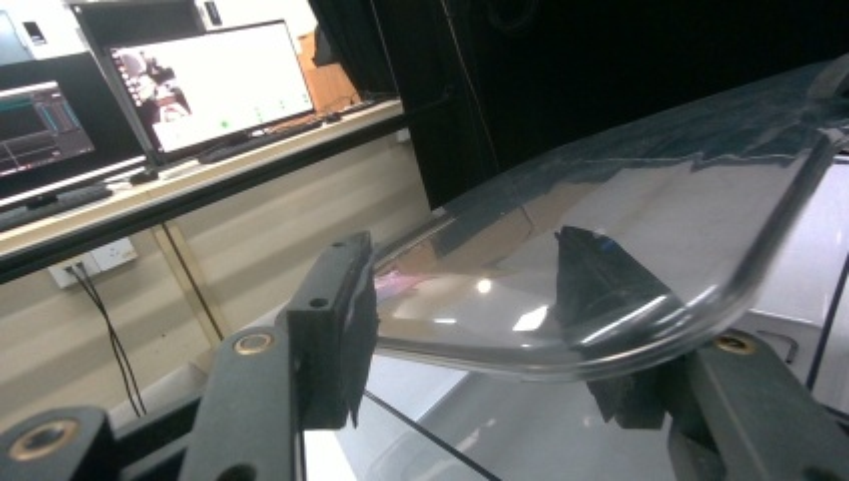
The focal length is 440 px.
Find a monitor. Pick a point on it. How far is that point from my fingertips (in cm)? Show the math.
Where the fingertips would meet: at (462, 269), depth ≈ 11.4 cm
Monitor: at (213, 85), depth ≈ 149.1 cm
Ahead = object depth − fingertip depth = 149.1 − 11.4 = 137.7 cm
Right of the fingertips ≈ -74.2 cm
Down from the fingertips ≈ -54.5 cm
Total distance = √(ahead² + right² + down²) = √(137.7² + (-74.2)² + (-54.5)²) = 165.6 cm
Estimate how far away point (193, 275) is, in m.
1.253
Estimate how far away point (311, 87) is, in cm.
188.9
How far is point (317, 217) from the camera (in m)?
1.519
